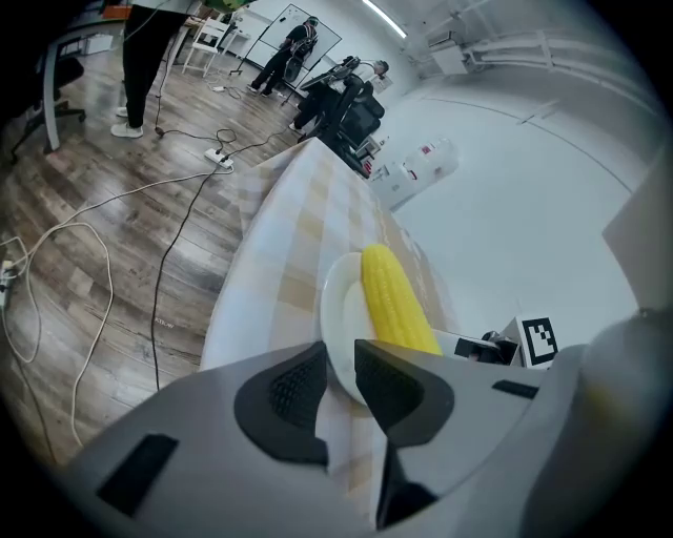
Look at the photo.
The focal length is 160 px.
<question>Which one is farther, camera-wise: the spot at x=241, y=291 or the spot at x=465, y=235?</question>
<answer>spot at x=465, y=235</answer>
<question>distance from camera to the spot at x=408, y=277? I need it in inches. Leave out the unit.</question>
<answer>11.9</answer>
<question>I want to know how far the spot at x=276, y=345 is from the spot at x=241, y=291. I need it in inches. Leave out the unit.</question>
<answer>1.5</answer>
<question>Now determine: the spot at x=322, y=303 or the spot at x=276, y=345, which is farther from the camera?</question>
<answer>spot at x=322, y=303</answer>
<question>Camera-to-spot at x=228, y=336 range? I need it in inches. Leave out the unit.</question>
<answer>2.8</answer>
